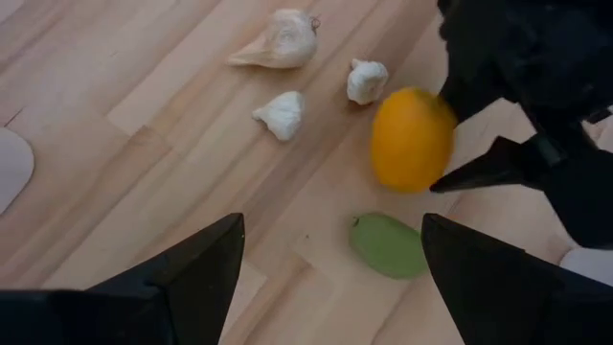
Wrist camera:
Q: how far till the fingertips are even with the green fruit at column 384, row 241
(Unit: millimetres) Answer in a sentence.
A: Depth-wise, along the approach, the green fruit at column 384, row 241 lies in front of the fingers by 89 mm.
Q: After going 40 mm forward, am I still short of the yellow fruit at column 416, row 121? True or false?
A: true
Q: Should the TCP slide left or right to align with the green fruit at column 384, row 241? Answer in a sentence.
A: To bring the tool in line with the green fruit at column 384, row 241, nudge it right.
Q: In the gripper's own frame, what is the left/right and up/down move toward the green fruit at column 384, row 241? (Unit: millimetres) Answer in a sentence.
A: The sideways and vertical offset from the gripper's axis to the green fruit at column 384, row 241 is 42 mm right and 60 mm down.
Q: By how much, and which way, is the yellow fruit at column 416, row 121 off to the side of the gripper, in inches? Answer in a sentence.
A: To line the gripper up with the yellow fruit at column 416, row 121, it needs to move 2.3 in right.
